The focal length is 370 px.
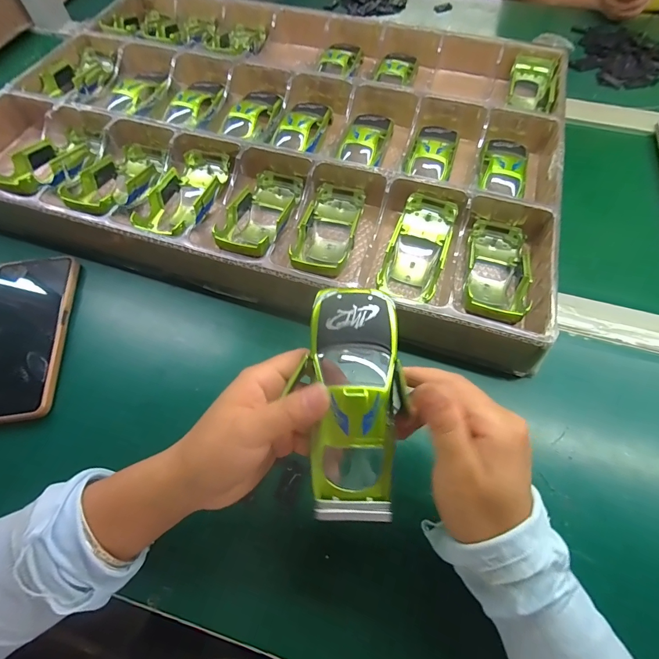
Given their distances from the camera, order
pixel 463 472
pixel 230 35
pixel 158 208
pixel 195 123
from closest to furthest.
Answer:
pixel 463 472, pixel 158 208, pixel 195 123, pixel 230 35

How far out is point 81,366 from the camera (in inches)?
12.91

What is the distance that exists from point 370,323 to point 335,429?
64 mm

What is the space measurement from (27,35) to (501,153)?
0.757m

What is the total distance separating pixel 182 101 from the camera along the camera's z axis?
44.4 centimetres

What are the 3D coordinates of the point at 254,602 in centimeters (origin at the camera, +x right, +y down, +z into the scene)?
(-5.6, 20.4, 27.3)

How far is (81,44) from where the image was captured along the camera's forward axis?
506 millimetres

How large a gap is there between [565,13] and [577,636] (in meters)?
0.899

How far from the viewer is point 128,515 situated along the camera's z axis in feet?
0.694

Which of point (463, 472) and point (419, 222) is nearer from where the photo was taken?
point (463, 472)

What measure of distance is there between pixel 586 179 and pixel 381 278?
1.078 ft

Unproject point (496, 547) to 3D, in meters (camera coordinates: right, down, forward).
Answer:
(0.083, 0.108, 0.182)

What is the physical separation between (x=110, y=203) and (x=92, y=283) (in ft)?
0.271

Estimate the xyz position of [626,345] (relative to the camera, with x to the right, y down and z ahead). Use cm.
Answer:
(27.0, 1.5, 33.4)

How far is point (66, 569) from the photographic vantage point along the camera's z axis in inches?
8.21

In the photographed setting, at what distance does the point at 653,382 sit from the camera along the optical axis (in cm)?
31.6

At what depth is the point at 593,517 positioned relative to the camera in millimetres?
275

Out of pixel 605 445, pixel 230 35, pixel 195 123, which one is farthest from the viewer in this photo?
pixel 230 35

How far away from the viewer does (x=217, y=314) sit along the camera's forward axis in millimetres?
362

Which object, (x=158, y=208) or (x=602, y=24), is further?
(x=602, y=24)

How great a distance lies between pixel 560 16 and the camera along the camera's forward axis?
0.645 metres

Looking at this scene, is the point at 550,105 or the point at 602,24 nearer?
the point at 550,105

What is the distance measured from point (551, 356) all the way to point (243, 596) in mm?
322
